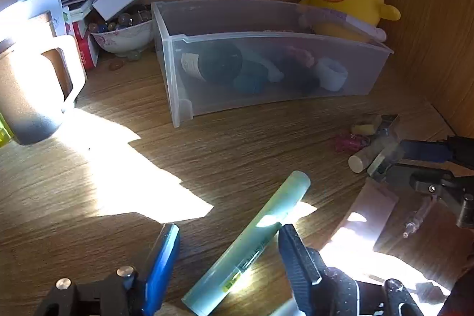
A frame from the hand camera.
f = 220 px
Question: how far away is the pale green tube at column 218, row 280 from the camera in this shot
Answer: It's roughly 10.0 cm from the lens.

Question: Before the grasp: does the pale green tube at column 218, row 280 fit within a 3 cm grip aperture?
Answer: Yep

